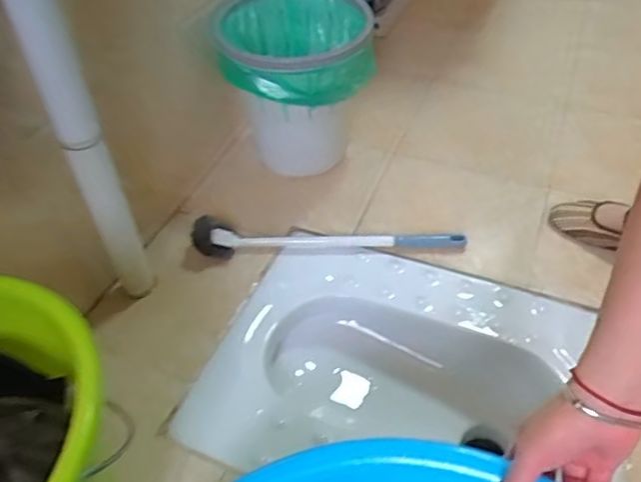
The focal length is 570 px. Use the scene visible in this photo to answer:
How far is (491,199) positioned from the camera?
1.018 meters

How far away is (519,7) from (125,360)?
4.556ft

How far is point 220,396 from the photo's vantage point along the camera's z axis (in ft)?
2.574

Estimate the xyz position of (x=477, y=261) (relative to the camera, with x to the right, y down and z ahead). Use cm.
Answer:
(25.8, 3.4, 92.9)

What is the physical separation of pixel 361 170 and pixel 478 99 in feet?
1.222

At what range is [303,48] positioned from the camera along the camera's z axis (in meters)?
1.061

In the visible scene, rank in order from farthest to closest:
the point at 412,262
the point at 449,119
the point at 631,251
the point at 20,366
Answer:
the point at 449,119, the point at 412,262, the point at 20,366, the point at 631,251

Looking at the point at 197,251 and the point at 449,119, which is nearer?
the point at 197,251

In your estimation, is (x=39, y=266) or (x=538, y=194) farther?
(x=538, y=194)

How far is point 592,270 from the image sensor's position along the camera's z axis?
894mm

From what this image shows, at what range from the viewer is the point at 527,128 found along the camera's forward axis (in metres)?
1.183

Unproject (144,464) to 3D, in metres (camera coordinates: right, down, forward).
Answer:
(-0.212, 0.269, 0.681)

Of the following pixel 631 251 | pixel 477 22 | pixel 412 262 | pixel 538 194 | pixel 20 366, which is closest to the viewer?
pixel 631 251

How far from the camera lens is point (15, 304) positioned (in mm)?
512

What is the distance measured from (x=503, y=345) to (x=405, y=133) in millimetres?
490

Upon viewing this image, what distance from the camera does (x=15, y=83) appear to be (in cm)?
62.7

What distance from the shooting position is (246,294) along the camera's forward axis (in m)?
0.915

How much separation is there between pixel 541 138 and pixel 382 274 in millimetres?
499

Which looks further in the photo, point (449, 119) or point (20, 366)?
point (449, 119)

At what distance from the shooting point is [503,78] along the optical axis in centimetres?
133.2

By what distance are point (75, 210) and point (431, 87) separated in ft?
2.760

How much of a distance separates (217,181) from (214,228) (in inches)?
8.26

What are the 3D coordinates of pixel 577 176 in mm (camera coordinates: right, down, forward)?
(477, -119, 1048)
